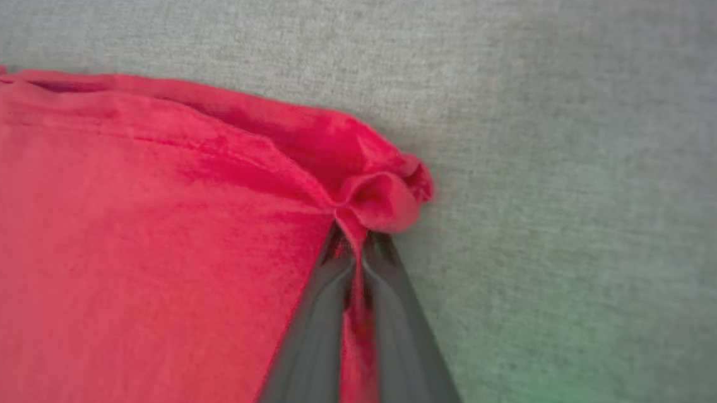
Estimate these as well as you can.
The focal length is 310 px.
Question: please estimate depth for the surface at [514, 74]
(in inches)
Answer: 3.3 in

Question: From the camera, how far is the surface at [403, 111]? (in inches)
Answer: 3.7 in

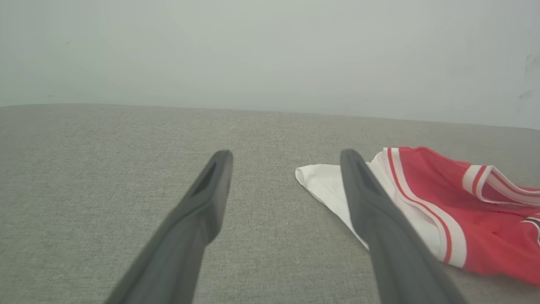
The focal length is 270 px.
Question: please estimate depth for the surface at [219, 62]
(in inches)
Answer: 21.8 in

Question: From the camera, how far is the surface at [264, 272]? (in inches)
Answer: 8.0 in

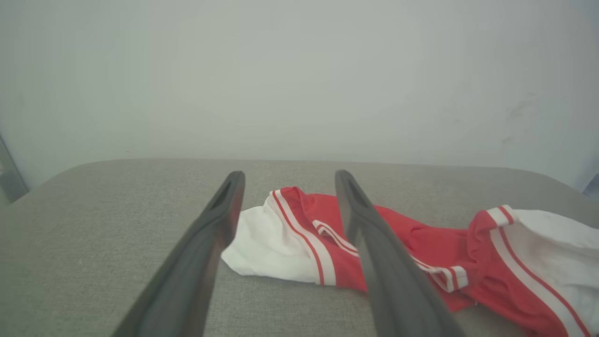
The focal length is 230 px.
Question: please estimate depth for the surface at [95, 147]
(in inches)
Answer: 23.3 in

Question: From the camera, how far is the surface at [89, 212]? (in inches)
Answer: 11.5 in

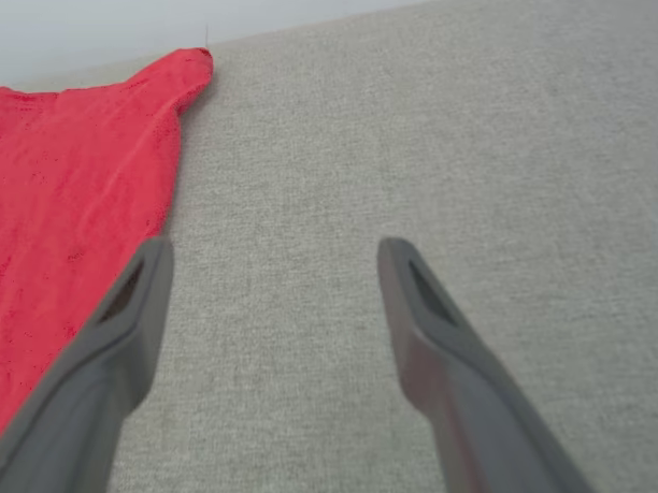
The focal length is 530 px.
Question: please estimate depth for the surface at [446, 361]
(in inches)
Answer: 3.2 in

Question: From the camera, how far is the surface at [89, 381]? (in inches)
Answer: 2.8 in

